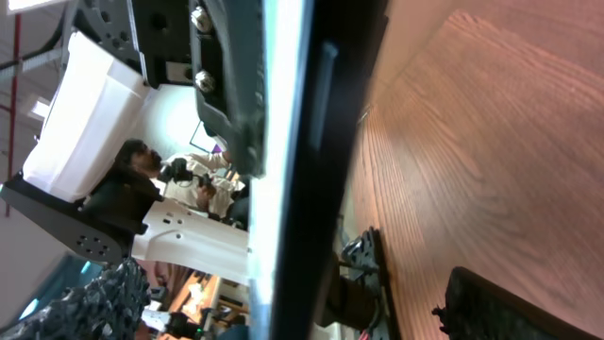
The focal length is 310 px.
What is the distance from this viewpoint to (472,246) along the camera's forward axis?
381mm

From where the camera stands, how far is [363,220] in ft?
2.051

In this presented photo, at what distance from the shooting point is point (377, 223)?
1.900ft

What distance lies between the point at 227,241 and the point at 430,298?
0.273m

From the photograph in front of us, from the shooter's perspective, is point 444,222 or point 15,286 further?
point 15,286

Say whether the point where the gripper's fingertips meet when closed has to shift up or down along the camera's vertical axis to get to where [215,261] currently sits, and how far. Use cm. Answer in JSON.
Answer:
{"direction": "down", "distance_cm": 7.6}

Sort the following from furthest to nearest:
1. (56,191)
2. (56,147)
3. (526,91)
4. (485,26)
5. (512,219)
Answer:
(485,26)
(526,91)
(512,219)
(56,191)
(56,147)

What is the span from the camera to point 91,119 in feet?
0.846

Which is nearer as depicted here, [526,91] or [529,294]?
[529,294]

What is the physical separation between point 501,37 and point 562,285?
42.5 cm

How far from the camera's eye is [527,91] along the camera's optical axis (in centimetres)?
42.1

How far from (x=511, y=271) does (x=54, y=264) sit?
486.7cm

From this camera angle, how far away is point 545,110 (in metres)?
0.382

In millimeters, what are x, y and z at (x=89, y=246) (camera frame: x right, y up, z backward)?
(-224, -82, -323)

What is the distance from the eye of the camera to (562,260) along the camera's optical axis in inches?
11.49

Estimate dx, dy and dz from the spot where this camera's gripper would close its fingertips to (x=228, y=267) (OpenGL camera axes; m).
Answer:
(-0.085, -0.085, -0.274)

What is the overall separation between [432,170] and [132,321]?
50.8cm

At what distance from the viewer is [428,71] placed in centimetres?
68.3

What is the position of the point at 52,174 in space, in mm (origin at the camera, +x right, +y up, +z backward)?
(-234, -5, -287)

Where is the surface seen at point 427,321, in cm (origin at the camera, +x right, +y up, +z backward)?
(16.3, -19.4, -38.5)

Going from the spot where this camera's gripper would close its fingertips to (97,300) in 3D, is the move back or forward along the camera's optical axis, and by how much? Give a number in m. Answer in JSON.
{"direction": "back", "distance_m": 0.023}

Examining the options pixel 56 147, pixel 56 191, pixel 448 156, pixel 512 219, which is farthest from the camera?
pixel 448 156

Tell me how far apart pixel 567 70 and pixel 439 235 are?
265mm

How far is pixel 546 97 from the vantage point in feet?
1.279

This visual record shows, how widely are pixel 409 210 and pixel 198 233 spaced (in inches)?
13.53

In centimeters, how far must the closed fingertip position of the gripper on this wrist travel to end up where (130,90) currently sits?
22.5

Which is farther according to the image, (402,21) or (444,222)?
(402,21)
